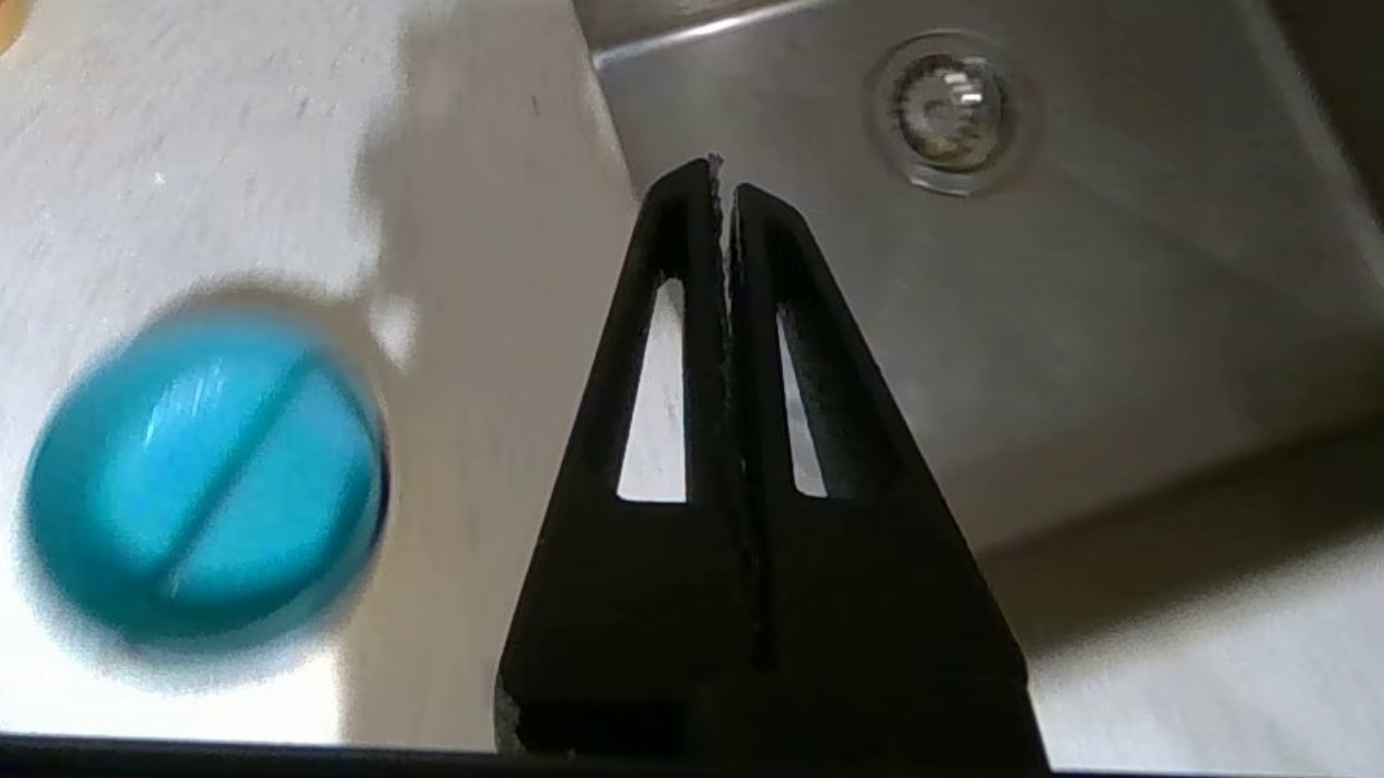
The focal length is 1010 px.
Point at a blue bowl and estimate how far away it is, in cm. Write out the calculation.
Pixel: (210, 478)
Opposite edges: (91, 373), (322, 605)
Apparent size = √((322 - 91)² + (605 - 373)²) = 327 px
Physical size ≈ 11.9 cm
Depth = focal length · physical size / apparent size = 1010 · 11.9 / 327 = 36.8 cm
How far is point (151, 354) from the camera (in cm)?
37.7
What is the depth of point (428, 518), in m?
0.399
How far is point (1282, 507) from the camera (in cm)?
50.1
